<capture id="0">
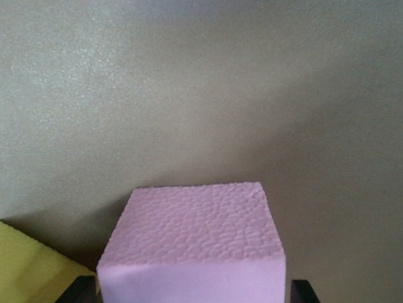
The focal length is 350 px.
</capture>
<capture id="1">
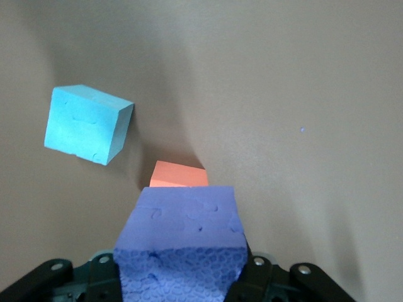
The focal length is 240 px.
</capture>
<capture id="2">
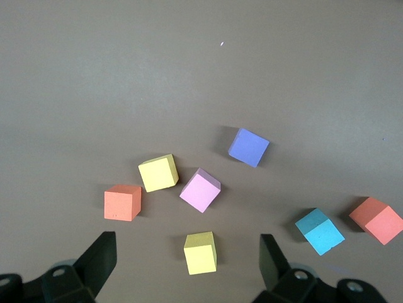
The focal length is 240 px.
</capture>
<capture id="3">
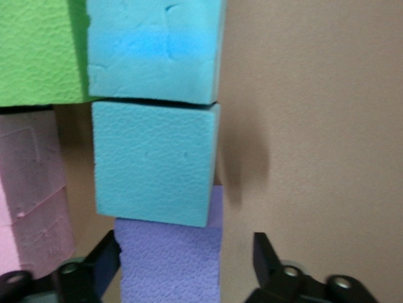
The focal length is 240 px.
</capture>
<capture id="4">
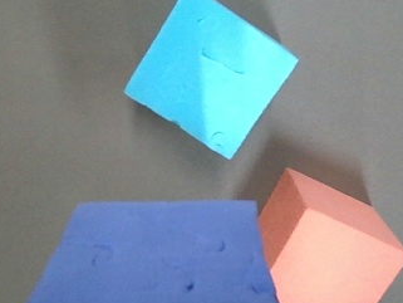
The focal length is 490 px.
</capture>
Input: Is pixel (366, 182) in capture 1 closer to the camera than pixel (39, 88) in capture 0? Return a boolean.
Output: false
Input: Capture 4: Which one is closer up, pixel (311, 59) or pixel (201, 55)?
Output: pixel (201, 55)
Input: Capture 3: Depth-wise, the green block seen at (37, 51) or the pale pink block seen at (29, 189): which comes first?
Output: green block
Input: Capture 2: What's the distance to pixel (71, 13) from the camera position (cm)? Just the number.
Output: 51.5
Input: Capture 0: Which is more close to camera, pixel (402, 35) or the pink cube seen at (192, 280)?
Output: pink cube seen at (192, 280)
